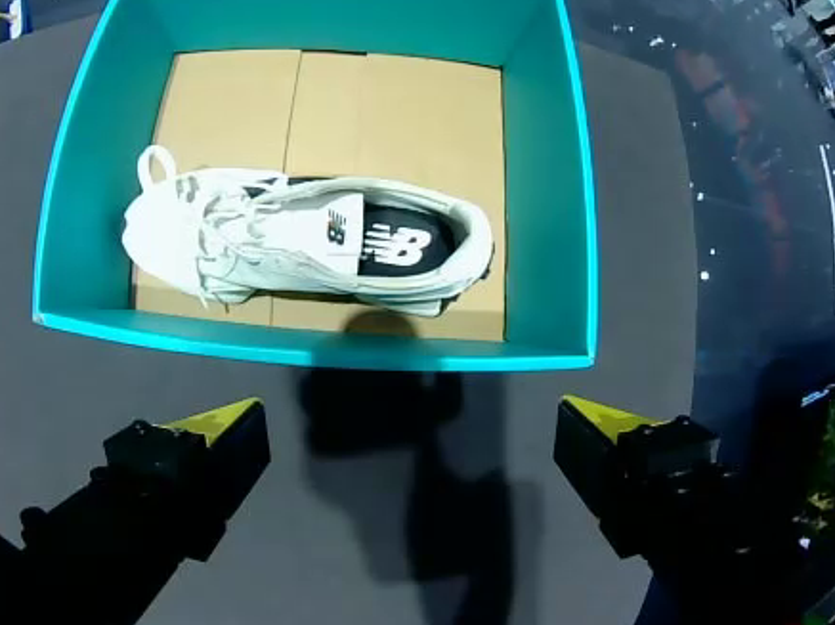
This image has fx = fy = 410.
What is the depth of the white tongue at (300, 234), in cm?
26.4
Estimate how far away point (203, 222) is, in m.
0.248
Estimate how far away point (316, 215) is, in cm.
25.5
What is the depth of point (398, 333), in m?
0.347
